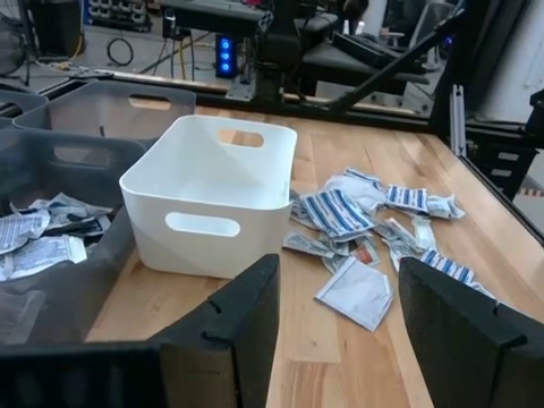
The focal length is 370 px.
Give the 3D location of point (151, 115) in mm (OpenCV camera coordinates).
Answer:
(-171, -128, 547)

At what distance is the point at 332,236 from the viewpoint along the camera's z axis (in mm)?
378

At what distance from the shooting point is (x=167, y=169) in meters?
0.41

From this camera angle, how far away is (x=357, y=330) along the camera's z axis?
0.29 metres

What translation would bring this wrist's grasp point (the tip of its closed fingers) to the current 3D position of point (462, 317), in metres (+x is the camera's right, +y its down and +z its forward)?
(0.015, 0.002, -0.041)

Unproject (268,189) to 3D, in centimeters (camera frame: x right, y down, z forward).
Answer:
(-0.4, -1.8, 46.1)

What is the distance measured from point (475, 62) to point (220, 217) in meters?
0.68

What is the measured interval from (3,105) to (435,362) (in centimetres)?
63.1

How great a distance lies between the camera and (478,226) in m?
0.45

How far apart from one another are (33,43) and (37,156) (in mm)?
3664

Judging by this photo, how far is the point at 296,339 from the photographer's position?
283 mm

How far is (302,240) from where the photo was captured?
380 millimetres

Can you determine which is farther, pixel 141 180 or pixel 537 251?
pixel 537 251

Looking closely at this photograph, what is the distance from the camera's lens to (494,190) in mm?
533

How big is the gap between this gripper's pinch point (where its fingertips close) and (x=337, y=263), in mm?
255

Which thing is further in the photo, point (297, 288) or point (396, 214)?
point (396, 214)

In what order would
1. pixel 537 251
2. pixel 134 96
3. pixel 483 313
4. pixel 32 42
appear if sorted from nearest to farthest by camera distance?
pixel 483 313 → pixel 537 251 → pixel 134 96 → pixel 32 42

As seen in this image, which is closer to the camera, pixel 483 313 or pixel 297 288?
pixel 483 313

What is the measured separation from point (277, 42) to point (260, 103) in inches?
4.91

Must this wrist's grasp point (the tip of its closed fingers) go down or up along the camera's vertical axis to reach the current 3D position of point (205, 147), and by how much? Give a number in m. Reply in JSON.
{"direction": "up", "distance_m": 0.087}

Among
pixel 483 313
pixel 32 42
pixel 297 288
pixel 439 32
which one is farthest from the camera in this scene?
pixel 32 42

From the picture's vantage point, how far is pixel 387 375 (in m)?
0.26

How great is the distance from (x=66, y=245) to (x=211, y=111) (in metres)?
0.49

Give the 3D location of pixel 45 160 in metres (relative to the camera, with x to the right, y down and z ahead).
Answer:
(-0.235, -0.046, 0.408)

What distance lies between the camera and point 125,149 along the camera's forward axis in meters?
0.41

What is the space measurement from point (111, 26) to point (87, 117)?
4212 mm

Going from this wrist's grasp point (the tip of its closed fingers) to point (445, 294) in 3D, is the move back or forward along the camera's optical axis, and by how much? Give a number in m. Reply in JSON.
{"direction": "back", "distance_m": 0.032}
